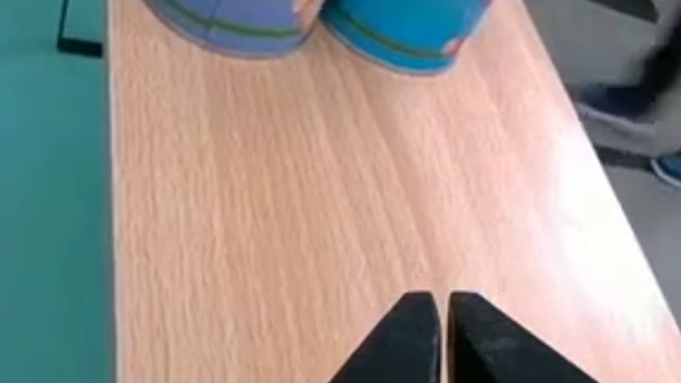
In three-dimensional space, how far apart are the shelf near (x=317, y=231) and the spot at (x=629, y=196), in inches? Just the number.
77.1
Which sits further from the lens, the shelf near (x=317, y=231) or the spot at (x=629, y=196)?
spot at (x=629, y=196)
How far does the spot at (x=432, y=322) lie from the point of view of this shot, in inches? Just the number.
3.7
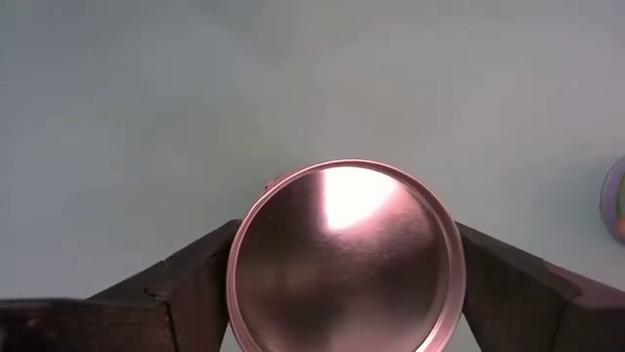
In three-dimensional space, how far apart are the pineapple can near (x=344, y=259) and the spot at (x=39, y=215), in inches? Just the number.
6.3
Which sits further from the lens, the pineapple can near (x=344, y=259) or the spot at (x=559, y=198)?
spot at (x=559, y=198)
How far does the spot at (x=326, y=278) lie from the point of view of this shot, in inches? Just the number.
3.3
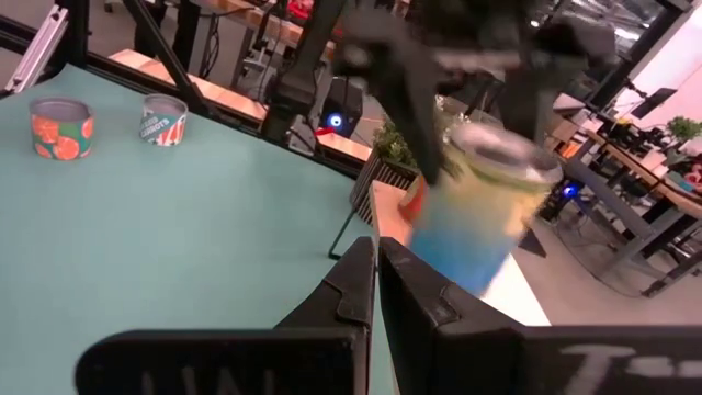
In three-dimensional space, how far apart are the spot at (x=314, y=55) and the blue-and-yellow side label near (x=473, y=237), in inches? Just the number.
18.4
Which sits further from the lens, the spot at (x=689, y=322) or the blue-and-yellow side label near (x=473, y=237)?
spot at (x=689, y=322)
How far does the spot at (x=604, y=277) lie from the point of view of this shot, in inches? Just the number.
111.7
